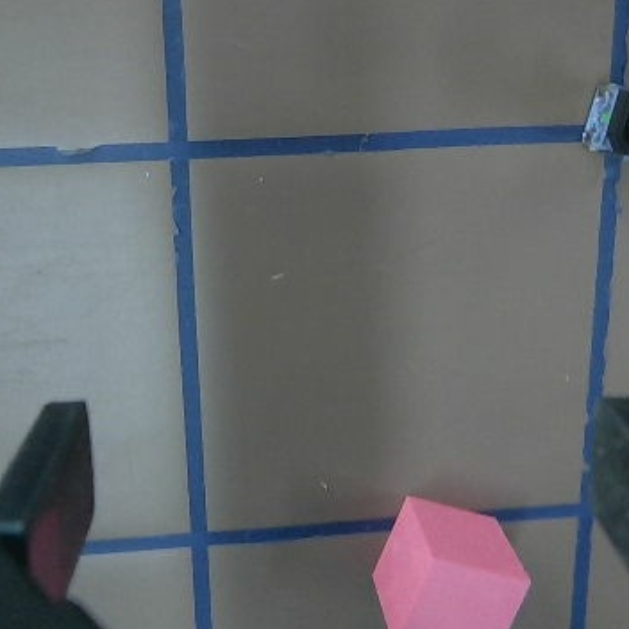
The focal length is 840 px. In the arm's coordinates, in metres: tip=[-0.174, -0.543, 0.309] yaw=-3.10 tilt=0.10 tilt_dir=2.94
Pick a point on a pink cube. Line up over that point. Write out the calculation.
Pink cube: pixel (451, 581)
Spot straight below the gripper: (260, 161)
Error right in the image ≈ 0.096 m
Error up in the image ≈ -0.222 m
Image right, in the arm's axes = (cos(yaw), sin(yaw)) = (cos(-3.10), sin(-3.10)) = (-0.999, -0.042)
Image up, in the arm's axes = (-sin(yaw), cos(yaw)) = (0.042, -0.999)
Move = error right · image right + error up · image up = 0.096 · (-0.999, -0.042) + (-0.222) · (0.042, -0.999) = (-0.105, 0.218) m
Goal = tip + move = (-0.174, -0.543) + (-0.105, 0.218) = (-0.279, -0.325) m
Length of the move = √((-0.105)² + 0.218²) = 0.242 m
Already lined up (within 0.02 m)? 0.242 ≥ 0.02, so no
